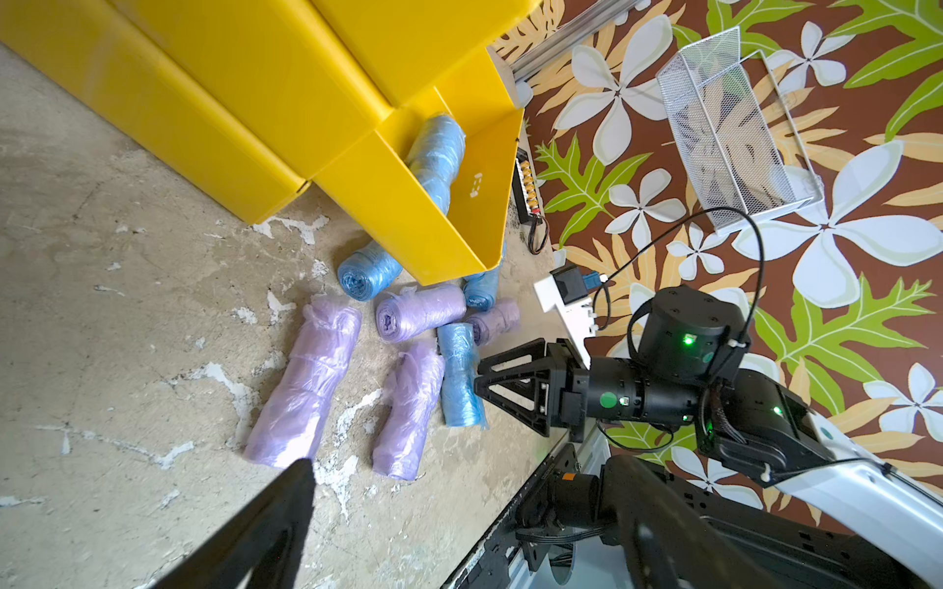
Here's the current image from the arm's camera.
Counting only the direction the gripper points, the blue roll at (463,408) is ahead of the jaw tips by 18 cm.
Distance from the claw tips to the lilac roll at (286,434) is estimated at 15 cm.
